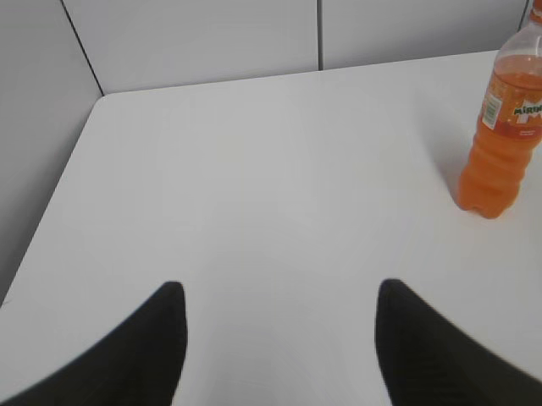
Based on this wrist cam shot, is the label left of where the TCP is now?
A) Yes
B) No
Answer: B
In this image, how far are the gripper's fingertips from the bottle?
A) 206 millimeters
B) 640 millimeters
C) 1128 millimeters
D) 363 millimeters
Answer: D
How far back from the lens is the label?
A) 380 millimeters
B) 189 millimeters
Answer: A
